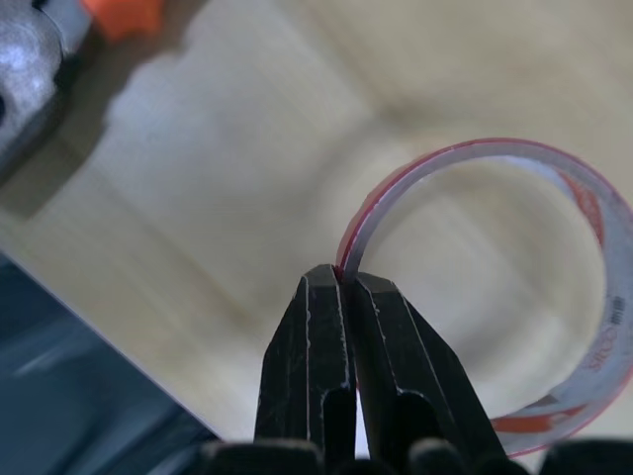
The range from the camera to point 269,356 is 67 mm.
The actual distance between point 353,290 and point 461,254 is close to 53 mm.
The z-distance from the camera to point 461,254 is 126 mm.
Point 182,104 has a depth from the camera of 112 mm.
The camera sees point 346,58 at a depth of 116 mm.
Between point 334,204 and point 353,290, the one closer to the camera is point 353,290.
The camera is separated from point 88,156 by 110 mm.
